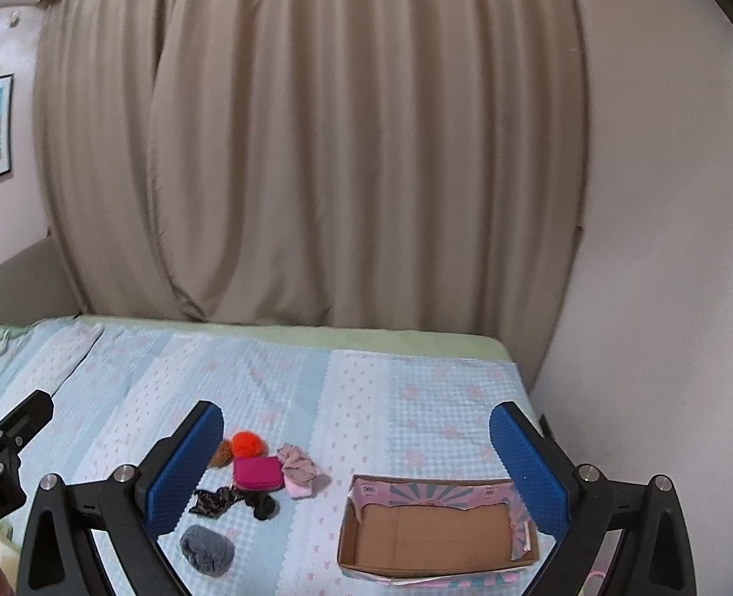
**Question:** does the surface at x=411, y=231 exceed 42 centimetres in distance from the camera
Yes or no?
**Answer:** Yes

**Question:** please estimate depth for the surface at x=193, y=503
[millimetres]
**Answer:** 450 millimetres

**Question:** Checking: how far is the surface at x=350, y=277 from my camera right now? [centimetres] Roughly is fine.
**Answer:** 97 centimetres

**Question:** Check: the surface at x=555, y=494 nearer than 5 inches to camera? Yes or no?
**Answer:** Yes

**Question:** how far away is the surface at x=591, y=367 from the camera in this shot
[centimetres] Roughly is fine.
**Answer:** 66 centimetres

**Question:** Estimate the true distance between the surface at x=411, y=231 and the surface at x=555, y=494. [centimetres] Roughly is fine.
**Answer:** 86 centimetres

